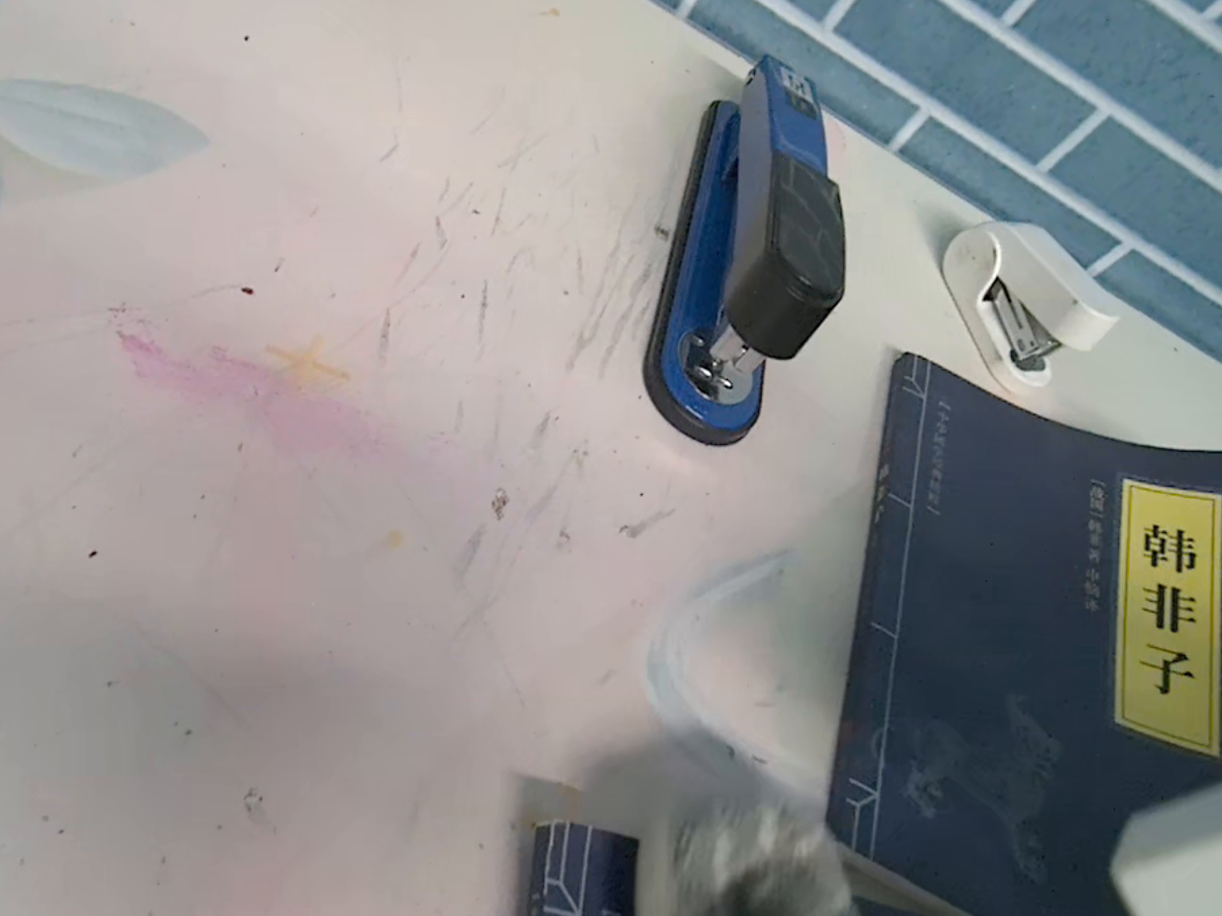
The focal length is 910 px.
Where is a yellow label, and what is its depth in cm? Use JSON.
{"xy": [1173, 522], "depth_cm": 31.2}
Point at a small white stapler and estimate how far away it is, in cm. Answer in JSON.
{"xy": [1029, 296], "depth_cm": 35.2}
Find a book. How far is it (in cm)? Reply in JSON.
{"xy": [1056, 692], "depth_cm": 28.2}
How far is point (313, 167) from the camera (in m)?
0.289
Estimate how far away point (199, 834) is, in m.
0.196
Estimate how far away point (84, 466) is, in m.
0.222
